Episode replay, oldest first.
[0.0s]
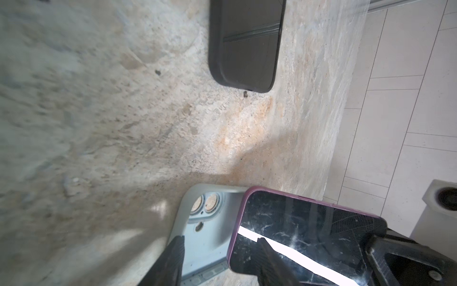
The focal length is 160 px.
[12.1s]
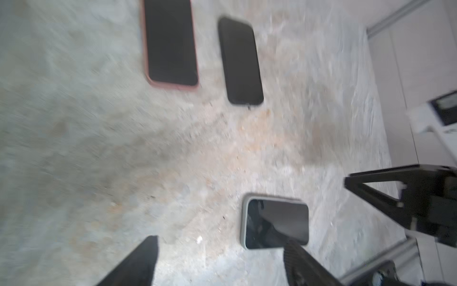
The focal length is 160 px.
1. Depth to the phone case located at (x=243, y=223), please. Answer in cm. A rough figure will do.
It's 24 cm away.
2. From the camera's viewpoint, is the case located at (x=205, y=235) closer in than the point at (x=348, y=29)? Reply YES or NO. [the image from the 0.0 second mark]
YES.
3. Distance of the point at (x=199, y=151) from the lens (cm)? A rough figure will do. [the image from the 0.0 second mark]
Close to 11 cm.
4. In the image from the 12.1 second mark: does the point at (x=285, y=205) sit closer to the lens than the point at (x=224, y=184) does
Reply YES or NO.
NO.
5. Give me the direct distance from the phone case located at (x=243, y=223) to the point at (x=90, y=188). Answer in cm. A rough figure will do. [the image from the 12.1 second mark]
20 cm or so.
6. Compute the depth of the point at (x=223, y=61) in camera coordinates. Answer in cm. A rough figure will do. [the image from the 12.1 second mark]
About 27 cm.
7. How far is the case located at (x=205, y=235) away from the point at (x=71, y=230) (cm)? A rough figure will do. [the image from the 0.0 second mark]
My estimate is 9 cm.
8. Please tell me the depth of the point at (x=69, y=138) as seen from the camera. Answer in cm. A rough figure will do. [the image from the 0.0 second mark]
Estimated at 6 cm.
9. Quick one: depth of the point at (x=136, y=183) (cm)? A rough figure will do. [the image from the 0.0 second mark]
The camera is 8 cm from the point at (x=136, y=183).
